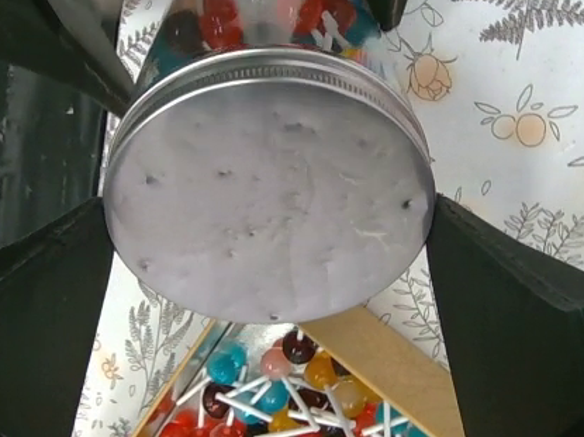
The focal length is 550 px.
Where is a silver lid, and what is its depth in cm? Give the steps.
Pixel: (269, 190)
Edges: (106, 185), (432, 185)
Size in pixels = 432 - 106 = 326 px
Physical size: about 7.9 cm
Depth = focal length * physical size / size in pixels = 550 * 7.9 / 326 = 13.3 cm
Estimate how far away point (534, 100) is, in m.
0.214
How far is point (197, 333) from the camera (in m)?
0.272
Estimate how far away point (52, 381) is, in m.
0.103
